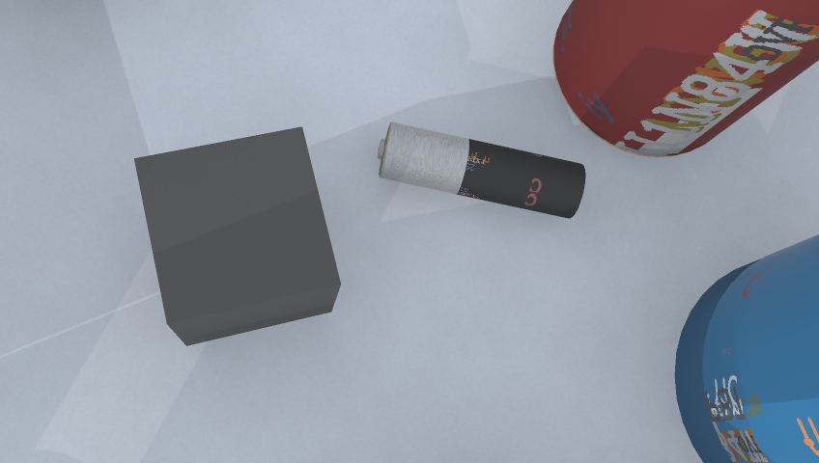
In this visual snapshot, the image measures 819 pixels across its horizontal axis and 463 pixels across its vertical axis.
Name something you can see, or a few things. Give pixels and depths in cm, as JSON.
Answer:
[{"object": "block", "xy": [238, 235], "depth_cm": 17.1}]

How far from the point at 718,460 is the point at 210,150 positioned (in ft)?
0.45

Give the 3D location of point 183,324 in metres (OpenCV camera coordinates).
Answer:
(-0.046, 0.019, 0.170)

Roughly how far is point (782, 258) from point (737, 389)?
3.1 centimetres

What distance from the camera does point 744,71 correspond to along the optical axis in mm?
174

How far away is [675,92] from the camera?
0.19 m

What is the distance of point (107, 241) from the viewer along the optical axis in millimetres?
202

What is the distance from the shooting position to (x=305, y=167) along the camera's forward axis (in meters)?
0.18

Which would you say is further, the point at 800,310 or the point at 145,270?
the point at 145,270

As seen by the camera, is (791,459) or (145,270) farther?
(145,270)

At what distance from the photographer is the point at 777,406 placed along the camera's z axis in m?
0.17

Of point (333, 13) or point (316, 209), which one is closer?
point (316, 209)

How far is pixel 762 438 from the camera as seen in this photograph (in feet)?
0.58

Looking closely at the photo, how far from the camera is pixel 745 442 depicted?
18.5cm

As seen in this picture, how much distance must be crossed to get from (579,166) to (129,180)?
11.1 cm

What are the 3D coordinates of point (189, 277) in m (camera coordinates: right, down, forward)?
(-0.044, 0.009, 0.168)

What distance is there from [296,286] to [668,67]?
0.09 m

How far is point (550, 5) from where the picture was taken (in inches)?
9.29
